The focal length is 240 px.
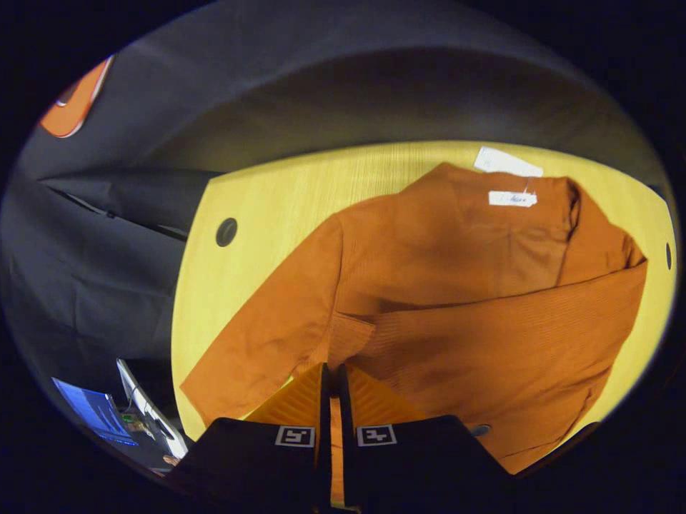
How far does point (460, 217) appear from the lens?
20.5cm

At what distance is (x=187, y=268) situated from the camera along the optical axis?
0.389m

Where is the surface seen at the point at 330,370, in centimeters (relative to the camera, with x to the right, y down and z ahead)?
(-0.8, 8.4, 13.3)

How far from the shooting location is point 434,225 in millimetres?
216

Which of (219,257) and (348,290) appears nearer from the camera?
(348,290)

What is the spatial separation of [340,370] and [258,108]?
26.8 centimetres

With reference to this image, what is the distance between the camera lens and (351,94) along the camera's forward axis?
16.0 cm

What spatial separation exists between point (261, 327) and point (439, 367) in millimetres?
213

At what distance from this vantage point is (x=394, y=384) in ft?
0.579

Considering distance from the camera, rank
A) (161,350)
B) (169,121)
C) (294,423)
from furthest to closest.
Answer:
(161,350) → (169,121) → (294,423)

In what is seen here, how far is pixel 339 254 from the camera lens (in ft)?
0.835

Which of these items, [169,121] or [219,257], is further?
[219,257]

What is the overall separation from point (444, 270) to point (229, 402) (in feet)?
1.239

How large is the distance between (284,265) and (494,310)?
24.4 cm

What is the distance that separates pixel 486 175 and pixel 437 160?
2.64 inches

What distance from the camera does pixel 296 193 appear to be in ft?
1.037

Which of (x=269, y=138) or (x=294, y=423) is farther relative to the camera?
(x=269, y=138)

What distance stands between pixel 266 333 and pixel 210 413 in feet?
0.859

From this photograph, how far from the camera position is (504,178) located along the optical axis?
0.201m

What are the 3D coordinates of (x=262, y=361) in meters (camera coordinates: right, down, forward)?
(-0.102, 0.152, 0.253)

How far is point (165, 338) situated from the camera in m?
0.702

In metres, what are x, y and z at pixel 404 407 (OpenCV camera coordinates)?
(0.029, 0.079, 0.082)

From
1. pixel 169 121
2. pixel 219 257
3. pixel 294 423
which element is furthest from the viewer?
pixel 219 257
